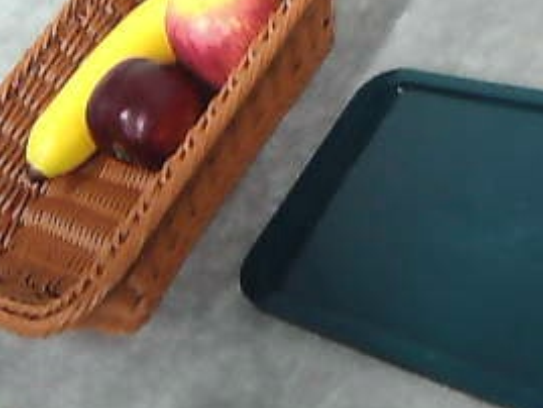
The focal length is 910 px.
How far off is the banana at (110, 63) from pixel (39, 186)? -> 0.094 m
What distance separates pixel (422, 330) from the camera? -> 0.412 m
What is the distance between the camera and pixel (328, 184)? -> 0.497 m
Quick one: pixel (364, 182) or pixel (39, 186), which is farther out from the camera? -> Pixel (39, 186)
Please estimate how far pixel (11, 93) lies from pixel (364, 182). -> 0.251 m
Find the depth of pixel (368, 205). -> 0.475 m
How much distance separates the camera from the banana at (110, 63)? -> 0.585 m
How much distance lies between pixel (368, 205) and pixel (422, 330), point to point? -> 0.087 m
